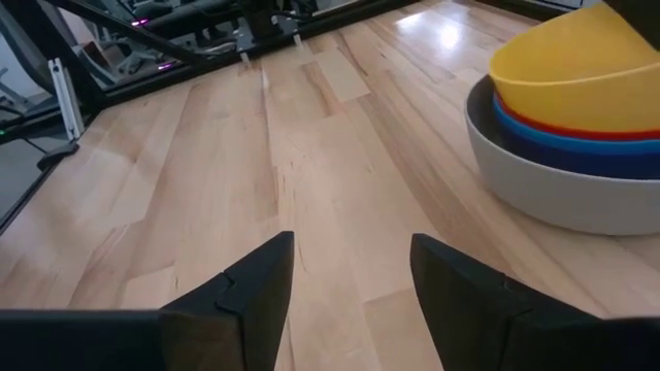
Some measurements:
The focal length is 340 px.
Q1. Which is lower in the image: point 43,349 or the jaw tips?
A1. point 43,349

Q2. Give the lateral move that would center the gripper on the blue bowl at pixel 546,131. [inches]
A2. right by 4.2 inches

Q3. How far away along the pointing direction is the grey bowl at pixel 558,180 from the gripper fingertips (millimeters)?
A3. 67 millimeters

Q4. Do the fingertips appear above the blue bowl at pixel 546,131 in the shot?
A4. no

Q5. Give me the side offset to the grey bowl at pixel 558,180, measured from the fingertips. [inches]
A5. right by 4.3 inches

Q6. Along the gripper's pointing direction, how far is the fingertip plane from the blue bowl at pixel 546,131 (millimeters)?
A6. 81 millimeters

